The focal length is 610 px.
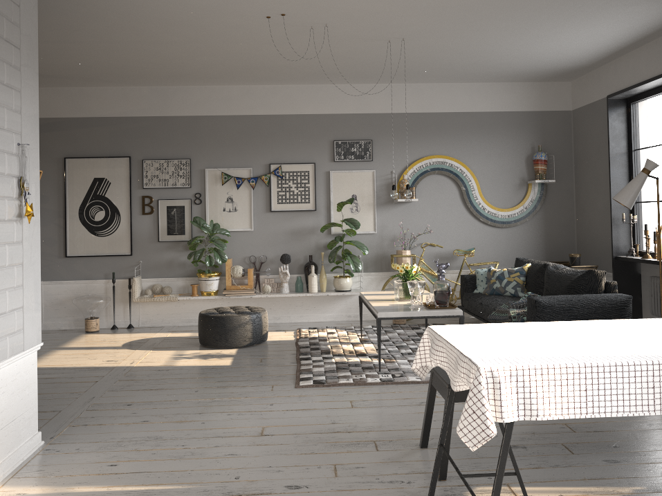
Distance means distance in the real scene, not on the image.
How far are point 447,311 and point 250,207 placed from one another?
3.37 m

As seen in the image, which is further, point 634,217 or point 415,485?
point 634,217

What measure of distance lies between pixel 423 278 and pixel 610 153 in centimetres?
260

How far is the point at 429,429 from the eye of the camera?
11.4 ft

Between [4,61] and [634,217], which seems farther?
[634,217]

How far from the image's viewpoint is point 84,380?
5118 mm

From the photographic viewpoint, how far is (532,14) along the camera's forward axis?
16.8 feet

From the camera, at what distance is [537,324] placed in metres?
2.85

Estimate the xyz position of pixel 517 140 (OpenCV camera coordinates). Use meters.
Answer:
(2.40, -1.39, 7.83)

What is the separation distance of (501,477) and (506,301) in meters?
4.29

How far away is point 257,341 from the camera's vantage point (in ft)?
20.8

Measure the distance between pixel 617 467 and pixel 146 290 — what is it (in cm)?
572

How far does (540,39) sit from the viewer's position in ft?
19.3

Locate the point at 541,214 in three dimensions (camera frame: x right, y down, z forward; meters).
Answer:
(2.71, -0.44, 7.90)

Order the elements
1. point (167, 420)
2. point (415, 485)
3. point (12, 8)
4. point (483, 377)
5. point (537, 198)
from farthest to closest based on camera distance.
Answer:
point (537, 198) → point (167, 420) → point (12, 8) → point (415, 485) → point (483, 377)

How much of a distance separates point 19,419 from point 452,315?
127 inches

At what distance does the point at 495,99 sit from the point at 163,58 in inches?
164

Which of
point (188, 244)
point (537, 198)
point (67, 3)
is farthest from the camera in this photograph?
point (537, 198)

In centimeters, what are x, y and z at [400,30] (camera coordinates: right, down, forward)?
(63, -199, 547)

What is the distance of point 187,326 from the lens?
7.60 metres

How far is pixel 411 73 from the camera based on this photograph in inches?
283

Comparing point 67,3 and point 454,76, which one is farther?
point 454,76

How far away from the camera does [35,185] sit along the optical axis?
3546mm
